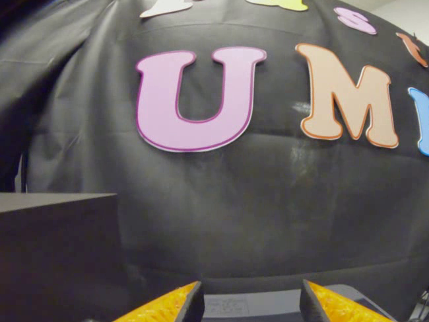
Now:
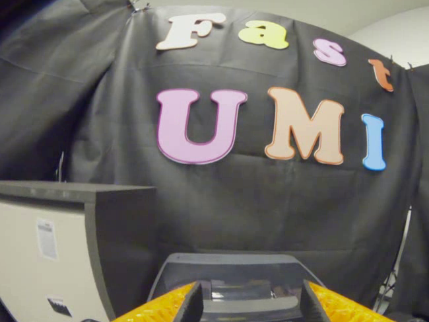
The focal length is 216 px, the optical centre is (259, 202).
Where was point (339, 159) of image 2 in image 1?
[394, 141]
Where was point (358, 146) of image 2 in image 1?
[410, 126]
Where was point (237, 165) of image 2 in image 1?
[257, 151]
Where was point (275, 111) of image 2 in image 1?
[309, 72]
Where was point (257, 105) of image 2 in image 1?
[282, 65]
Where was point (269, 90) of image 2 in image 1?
[297, 47]
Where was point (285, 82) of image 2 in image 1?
[314, 42]
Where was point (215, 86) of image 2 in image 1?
[218, 44]
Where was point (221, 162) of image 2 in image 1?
[233, 148]
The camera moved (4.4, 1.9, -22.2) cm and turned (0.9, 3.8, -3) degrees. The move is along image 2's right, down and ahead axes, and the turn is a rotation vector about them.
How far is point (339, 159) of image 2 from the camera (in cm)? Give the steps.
Same point in image 1: (394, 141)
Lens distortion: too large to triangulate
Estimated depth ≈ 71.2 cm
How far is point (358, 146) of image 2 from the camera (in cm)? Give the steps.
Same point in image 1: (410, 126)
Lens distortion: too large to triangulate
Estimated depth ≈ 73.8 cm
